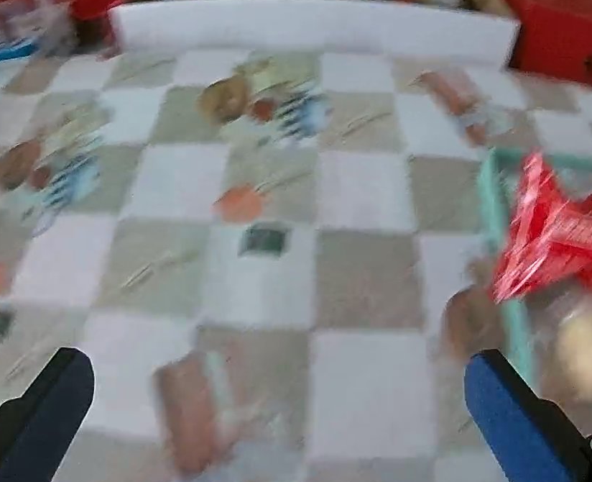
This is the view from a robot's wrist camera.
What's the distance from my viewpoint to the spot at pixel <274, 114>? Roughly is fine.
321 mm
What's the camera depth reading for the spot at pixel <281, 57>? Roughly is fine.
363 mm
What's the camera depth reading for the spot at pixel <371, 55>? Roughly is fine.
369 mm
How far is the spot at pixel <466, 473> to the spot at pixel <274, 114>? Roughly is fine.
269 mm
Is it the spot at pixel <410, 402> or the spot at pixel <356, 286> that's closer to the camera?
the spot at pixel <410, 402>
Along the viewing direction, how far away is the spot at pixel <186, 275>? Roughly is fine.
244 mm
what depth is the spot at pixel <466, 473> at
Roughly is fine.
182 mm
